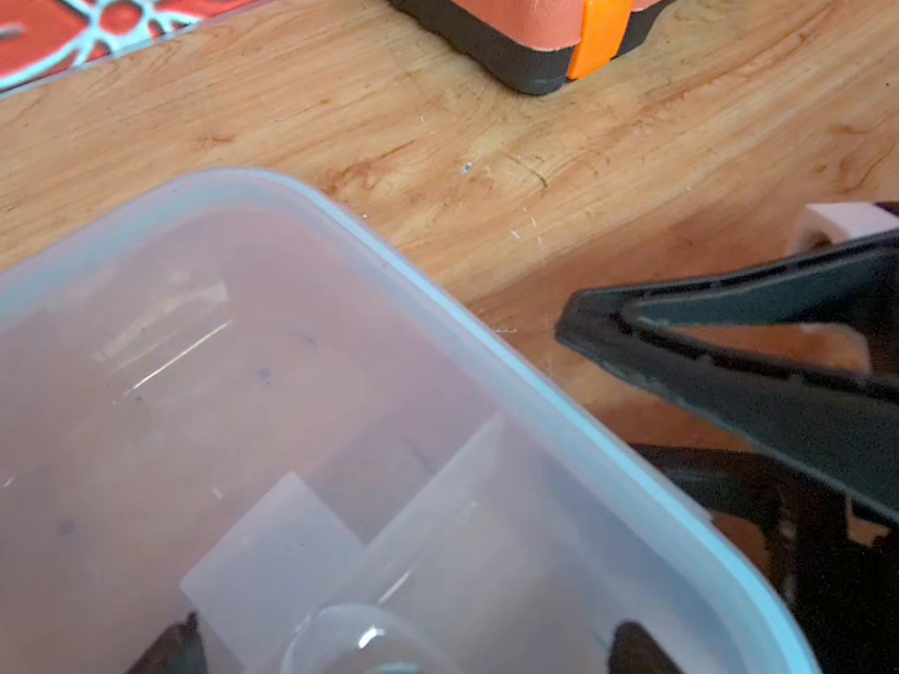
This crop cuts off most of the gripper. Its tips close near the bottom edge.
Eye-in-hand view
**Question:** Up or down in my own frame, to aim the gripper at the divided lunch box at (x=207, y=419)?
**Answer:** down

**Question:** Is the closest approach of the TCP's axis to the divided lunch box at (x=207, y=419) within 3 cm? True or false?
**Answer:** false

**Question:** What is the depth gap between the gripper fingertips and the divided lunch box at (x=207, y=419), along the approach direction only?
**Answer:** about 10.1 cm

